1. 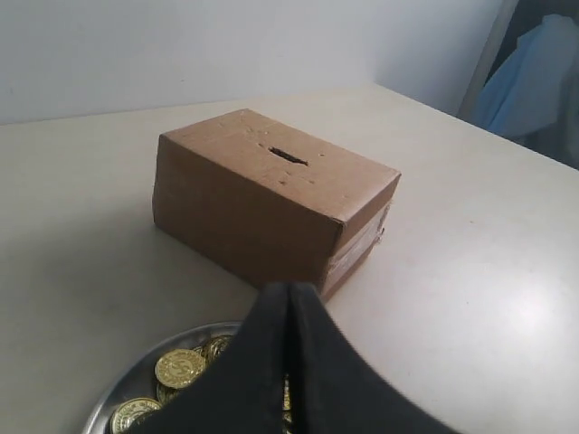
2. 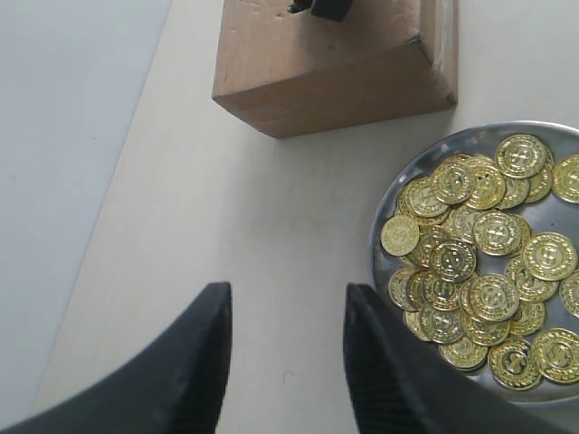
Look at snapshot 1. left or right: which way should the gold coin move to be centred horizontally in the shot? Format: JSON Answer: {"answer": "right"}
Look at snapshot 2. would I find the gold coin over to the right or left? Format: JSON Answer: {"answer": "right"}
